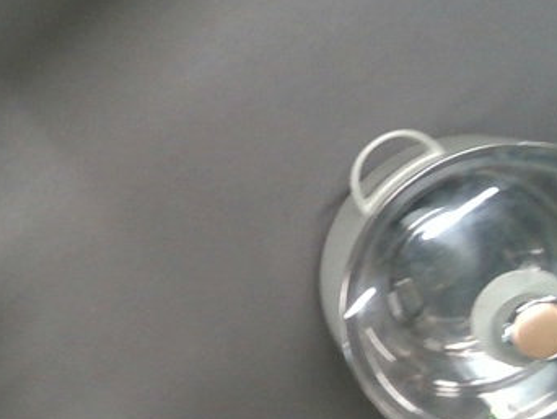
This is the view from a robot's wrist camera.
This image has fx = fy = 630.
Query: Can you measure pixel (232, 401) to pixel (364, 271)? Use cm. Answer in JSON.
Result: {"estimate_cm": 21.7}
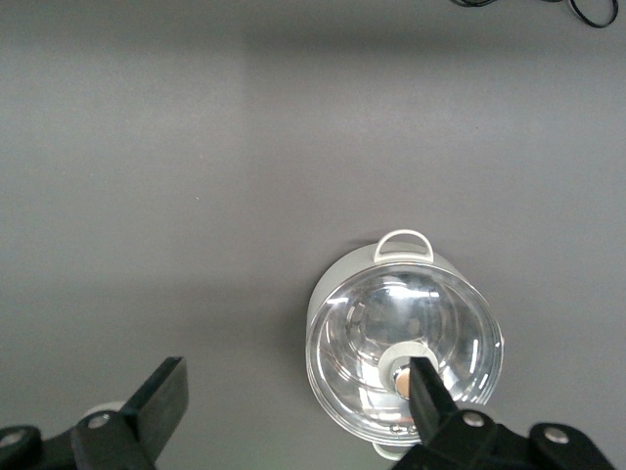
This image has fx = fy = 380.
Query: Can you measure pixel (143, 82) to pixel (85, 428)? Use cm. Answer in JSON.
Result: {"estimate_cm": 55.1}
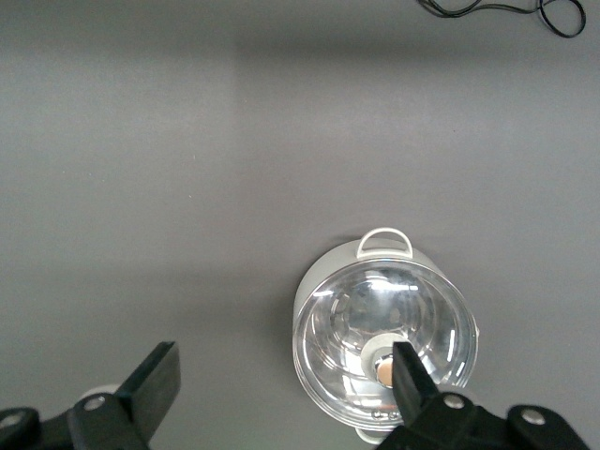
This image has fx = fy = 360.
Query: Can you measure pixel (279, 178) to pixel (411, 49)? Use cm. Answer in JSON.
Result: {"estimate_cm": 27.6}
